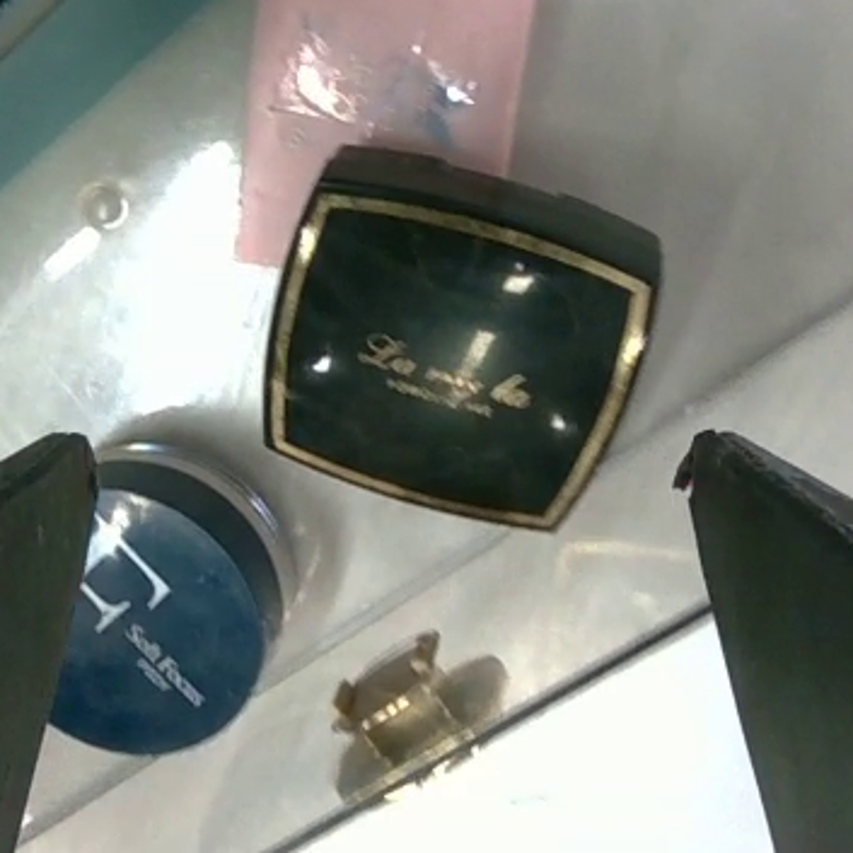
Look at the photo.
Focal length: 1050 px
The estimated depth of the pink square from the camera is 0.195 m.
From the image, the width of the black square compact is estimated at 0.065 m.
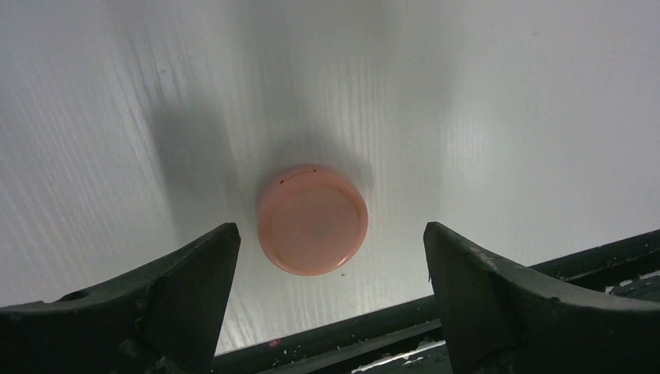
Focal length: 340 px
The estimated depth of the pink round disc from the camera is 0.159 m.
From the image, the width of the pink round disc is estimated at 0.054 m.
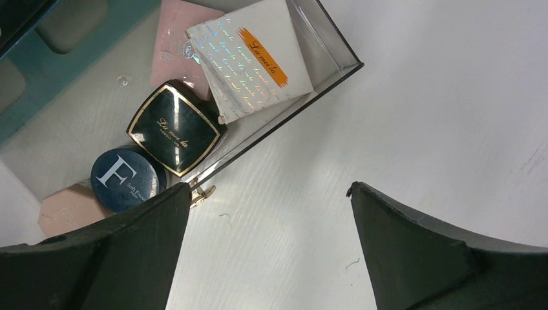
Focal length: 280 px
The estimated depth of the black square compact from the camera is 0.229 m.
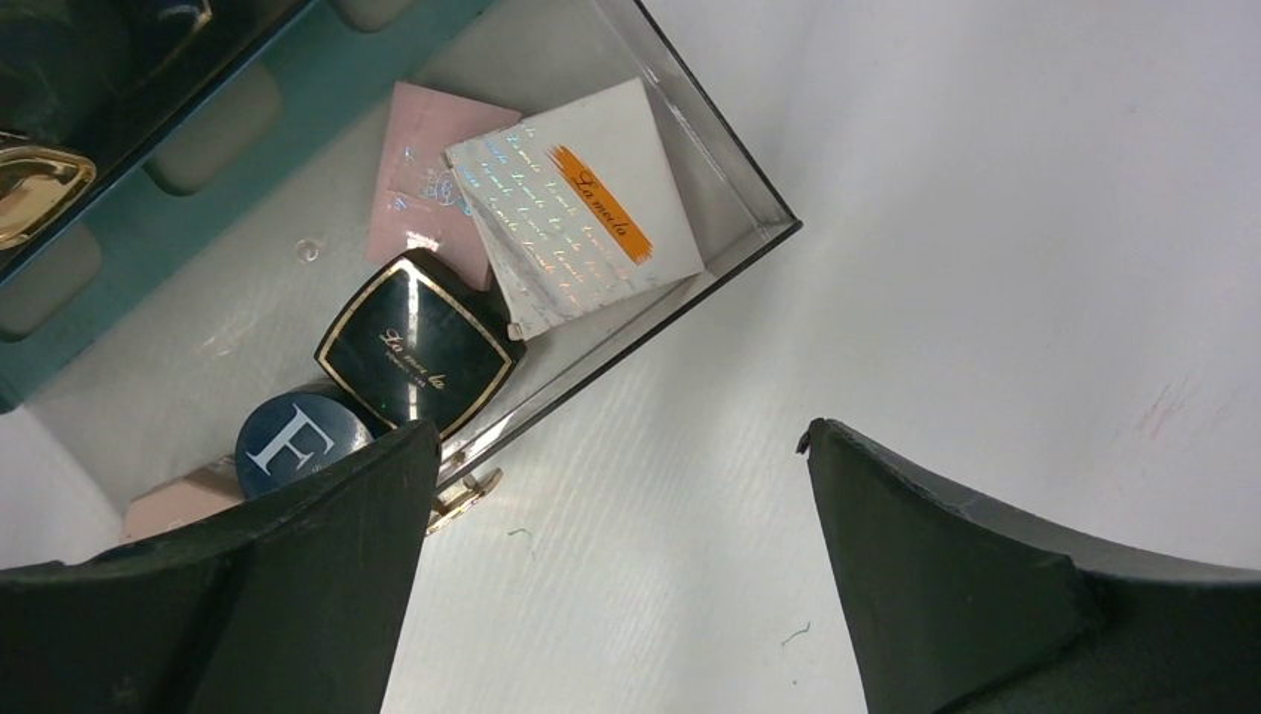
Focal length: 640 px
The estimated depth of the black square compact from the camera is 0.255 m.
